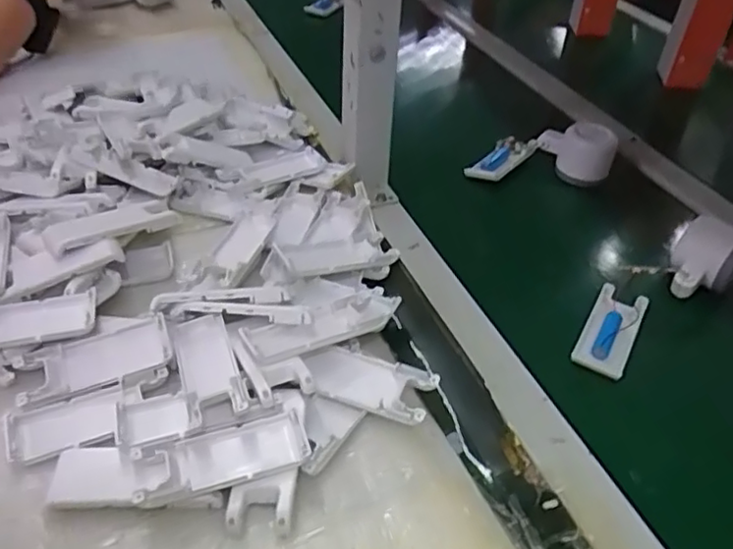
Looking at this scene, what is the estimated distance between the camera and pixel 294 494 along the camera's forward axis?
0.382m

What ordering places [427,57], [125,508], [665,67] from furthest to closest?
[427,57], [665,67], [125,508]

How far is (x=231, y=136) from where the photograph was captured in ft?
2.232

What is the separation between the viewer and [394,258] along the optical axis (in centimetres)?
54.5

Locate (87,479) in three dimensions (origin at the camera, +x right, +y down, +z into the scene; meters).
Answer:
(-0.171, 0.126, 0.385)

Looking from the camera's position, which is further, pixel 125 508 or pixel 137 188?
pixel 137 188

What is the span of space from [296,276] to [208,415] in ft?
0.448

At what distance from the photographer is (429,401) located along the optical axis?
17.52 inches

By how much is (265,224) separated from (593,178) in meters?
0.376

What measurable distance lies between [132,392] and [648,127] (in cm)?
84.7

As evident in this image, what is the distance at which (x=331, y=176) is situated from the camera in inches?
24.79

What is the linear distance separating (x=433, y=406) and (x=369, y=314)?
8.1 centimetres

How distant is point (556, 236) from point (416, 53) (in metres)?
0.629

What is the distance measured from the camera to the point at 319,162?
0.648 m

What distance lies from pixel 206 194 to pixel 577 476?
424 mm

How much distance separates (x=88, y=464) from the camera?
39.4 cm

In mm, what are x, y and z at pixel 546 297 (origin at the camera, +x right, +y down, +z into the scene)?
(233, 29, 813)

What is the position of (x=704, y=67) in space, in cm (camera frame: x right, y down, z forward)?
(49.2, -30.2, 91.2)

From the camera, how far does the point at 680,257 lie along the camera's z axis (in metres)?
0.569

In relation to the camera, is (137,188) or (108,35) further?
(108,35)

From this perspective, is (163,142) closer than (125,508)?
No

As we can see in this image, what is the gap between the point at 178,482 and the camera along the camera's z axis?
370 mm

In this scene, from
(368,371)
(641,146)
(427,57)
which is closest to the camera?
(368,371)
